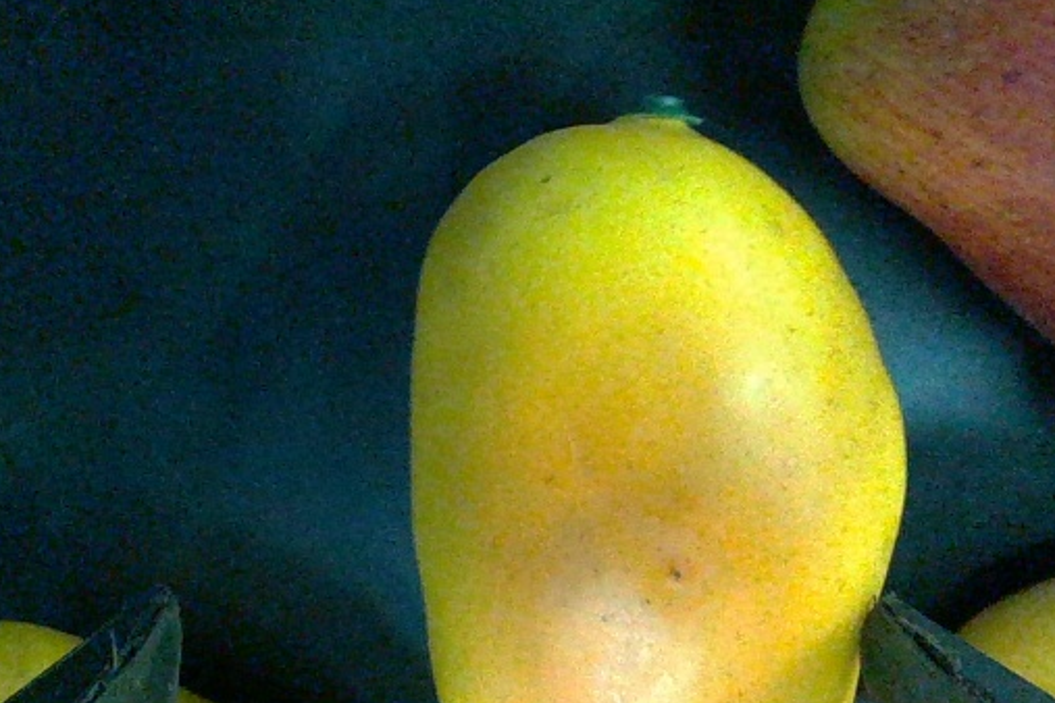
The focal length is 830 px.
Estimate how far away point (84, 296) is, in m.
0.15
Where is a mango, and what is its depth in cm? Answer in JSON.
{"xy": [656, 429], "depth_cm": 8.8}
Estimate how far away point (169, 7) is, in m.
0.13
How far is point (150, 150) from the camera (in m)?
0.14
